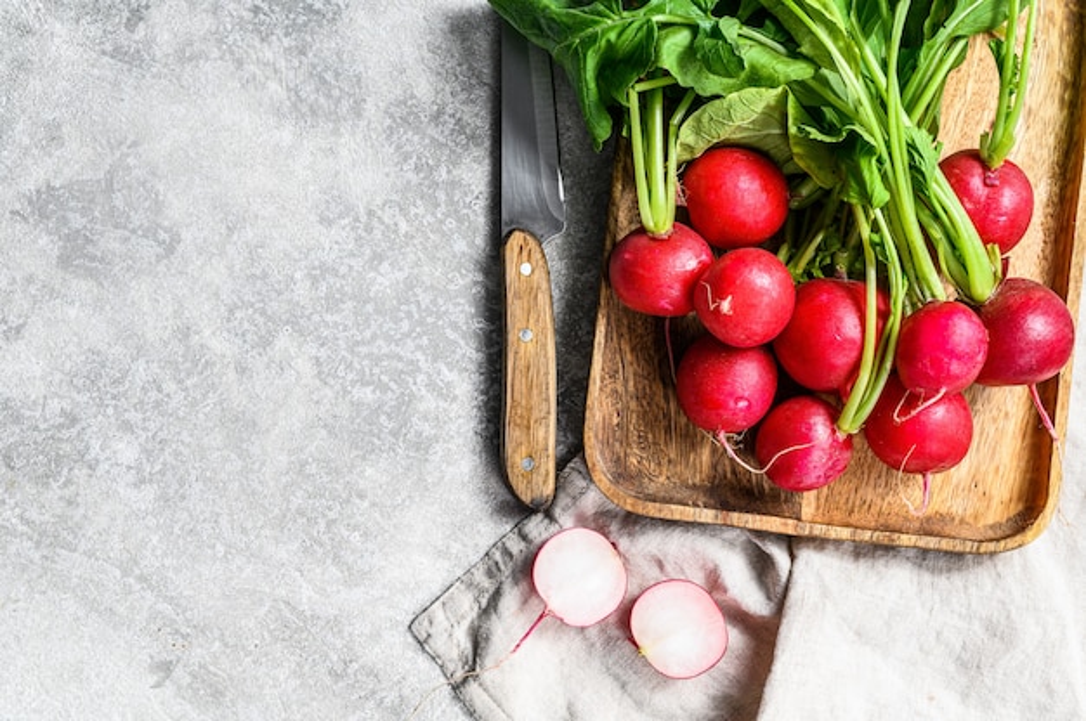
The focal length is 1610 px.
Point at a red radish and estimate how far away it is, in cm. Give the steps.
Position in the image: (1026, 338)
Edge pixels: (1022, 278), (1053, 439)
Span in the image = √((1053 - 1022)² + (439 - 278)²) = 164 px
Actual span ≈ 6.2 cm
Distance = focal length · actual span / span in the image = 1610 · 6.2 / 164 = 60.9 cm
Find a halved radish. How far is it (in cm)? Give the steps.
Position in the image: (679, 628)
Edge pixels: (646, 590), (712, 666)
Span in the image = √((712 - 646)² + (666 - 590)²) = 101 px
Actual span ≈ 4.1 cm
Distance = focal length · actual span / span in the image = 1610 · 4.1 / 101 = 65.4 cm
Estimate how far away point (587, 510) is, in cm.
67.7
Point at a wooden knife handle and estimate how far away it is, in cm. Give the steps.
Position in the image: (529, 373)
Edge pixels: (523, 231), (533, 508)
Span in the image = √((533 - 523)² + (508 - 231)²) = 277 px
Actual span ≈ 11.4 cm
Distance = focal length · actual span / span in the image = 1610 · 11.4 / 277 = 66.3 cm
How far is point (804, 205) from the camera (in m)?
0.632
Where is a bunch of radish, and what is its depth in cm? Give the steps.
Position in the image: (830, 331)
Edge pixels: (608, 269), (1052, 376)
Span in the image = √((1052 - 608)² + (376 - 269)²) = 457 px
Actual span ≈ 17.4 cm
Distance = focal length · actual span / span in the image = 1610 · 17.4 / 457 = 61.3 cm
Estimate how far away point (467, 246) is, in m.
0.679
